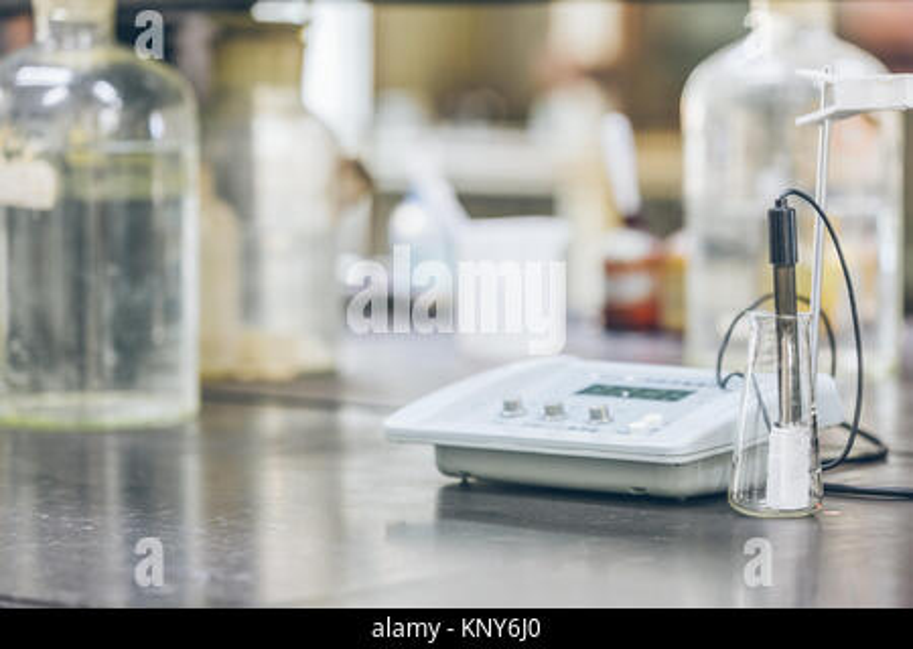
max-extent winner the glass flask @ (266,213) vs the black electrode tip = glass flask
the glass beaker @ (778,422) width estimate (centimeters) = 4
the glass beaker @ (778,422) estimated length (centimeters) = 12
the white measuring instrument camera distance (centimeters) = 143
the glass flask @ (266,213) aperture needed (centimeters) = 12
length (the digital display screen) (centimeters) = 7
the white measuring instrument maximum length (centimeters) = 28
